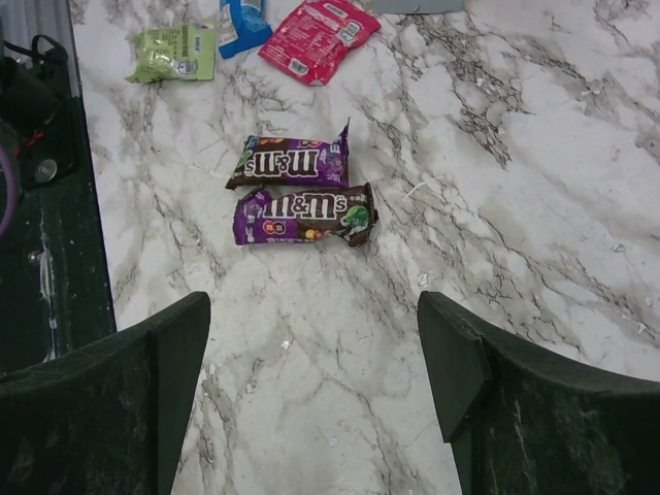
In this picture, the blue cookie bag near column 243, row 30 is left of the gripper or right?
Pretty sure it's left.

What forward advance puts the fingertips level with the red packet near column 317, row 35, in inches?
Around 13.9 in forward.

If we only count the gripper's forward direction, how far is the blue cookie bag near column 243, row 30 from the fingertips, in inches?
14.8 in in the pointing direction.

